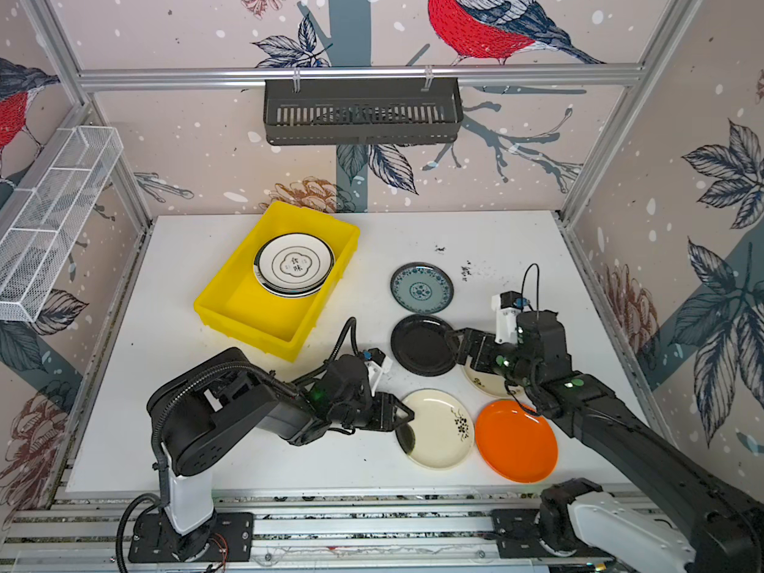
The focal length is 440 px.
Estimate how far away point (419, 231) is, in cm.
123.1
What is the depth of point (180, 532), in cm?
62.0
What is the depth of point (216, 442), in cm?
48.0
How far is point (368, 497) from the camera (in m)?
0.807
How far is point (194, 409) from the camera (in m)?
0.497
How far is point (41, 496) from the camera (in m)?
0.840
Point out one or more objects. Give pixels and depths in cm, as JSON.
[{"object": "white wire mesh basket", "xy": [76, 168], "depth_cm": 91.1}, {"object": "aluminium base rail", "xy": [60, 549], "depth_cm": 74.0}]
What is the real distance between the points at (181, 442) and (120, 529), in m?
0.377
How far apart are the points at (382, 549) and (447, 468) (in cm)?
17.7
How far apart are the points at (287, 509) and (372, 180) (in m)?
0.805
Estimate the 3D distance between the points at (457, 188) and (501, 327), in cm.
57.1
